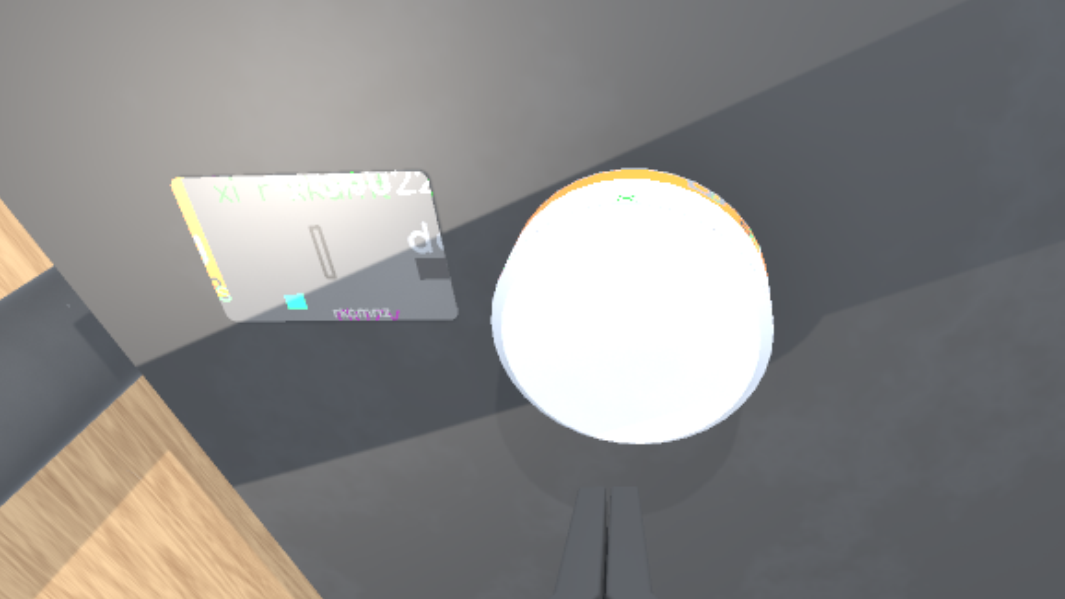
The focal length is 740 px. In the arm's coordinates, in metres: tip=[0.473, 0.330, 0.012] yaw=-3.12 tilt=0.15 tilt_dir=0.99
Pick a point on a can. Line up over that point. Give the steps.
Can: pixel (634, 308)
Going straight down, the gripper lands at: (646, 280)
Offset right in the image ≈ -0.003 m
Offset up in the image ≈ -0.010 m
Image right, in the arm's axes = (cos(yaw), sin(yaw)) = (cos(-3.12), sin(-3.12)) = (-1.000, -0.022)
Image up, in the arm's axes = (-sin(yaw), cos(yaw)) = (0.022, -1.000)
Move = offset right × image right + offset up × image up = -0.003 × (-1.000, -0.022) + (-0.010) × (0.022, -1.000) = (0.003, 0.010) m
New position = tip + move = (0.473, 0.330) + (0.003, 0.010) = (0.476, 0.340) m
Length of the move = √(0.003² + 0.010²) = 0.010 m
Lined up before the move (within 0.02 m)? 0.010 < 0.02, so yes
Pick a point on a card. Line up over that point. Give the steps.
Card: pixel (321, 246)
Going straight down, the gripper lands at: (646, 280)
Offset right in the image ≈ -0.111 m
Offset up in the image ≈ -0.011 m, after correcting for the viewing angle (in raw pixels, the point is above the landing spot)
Image right, in the arm's axes = (cos(yaw), sin(yaw)) = (cos(-3.12), sin(-3.12)) = (-1.000, -0.022)
Image up, in the arm's axes = (-sin(yaw), cos(yaw)) = (0.022, -1.000)
Move = offset right × image right + offset up × image up = -0.111 × (-1.000, -0.022) + (-0.011) × (0.022, -1.000) = (0.111, 0.013) m
New position = tip + move = (0.473, 0.330) + (0.111, 0.013) = (0.584, 0.343) m
Length of the move = √(0.111² + 0.013²) = 0.112 m
Lined up before the move (within 0.02 m)? 0.112 ≥ 0.02, so no
